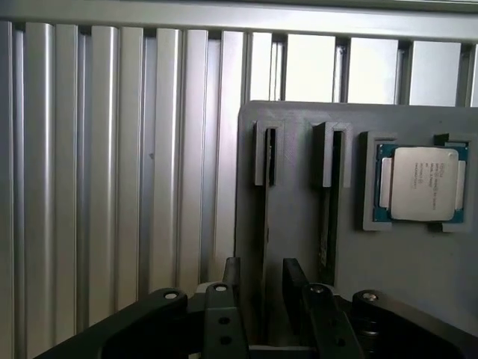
Operator: How wide must the gripper open to fit around the processor located at (422, 183)?
(1) 0.051 meters
(2) 0.088 meters
Robot: 1
Operator: How far off is the slatted aluminium table located at (113, 188) from whoever took this picture?
(1) 0.382 meters
(2) 0.188 meters
Robot: 2
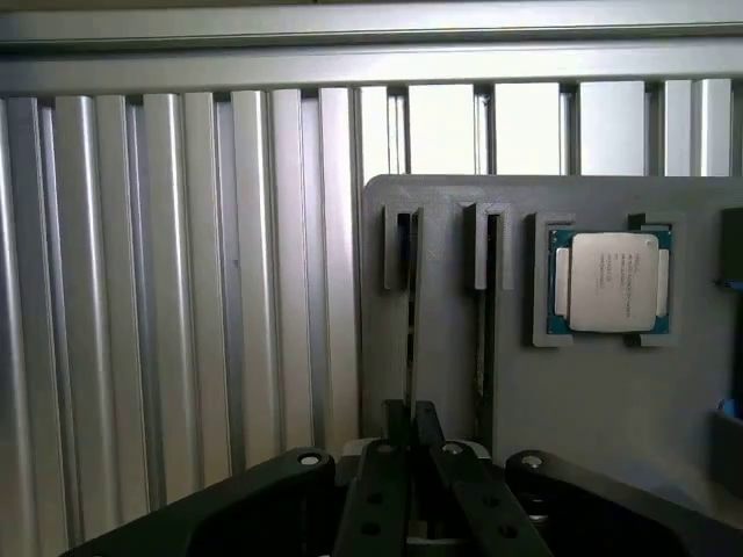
Operator: How wide must the gripper open to fit around the processor chip located at (610, 280)?
(1) 0.053 meters
(2) 0.037 meters
(3) 0.077 meters
(4) 0.025 meters
Robot: 2
Operator: How far off is the grey holder located at (581, 441) from whoever took this picture?
(1) 0.047 meters
(2) 0.206 meters
(3) 0.099 meters
(4) 0.023 meters
Robot: 2
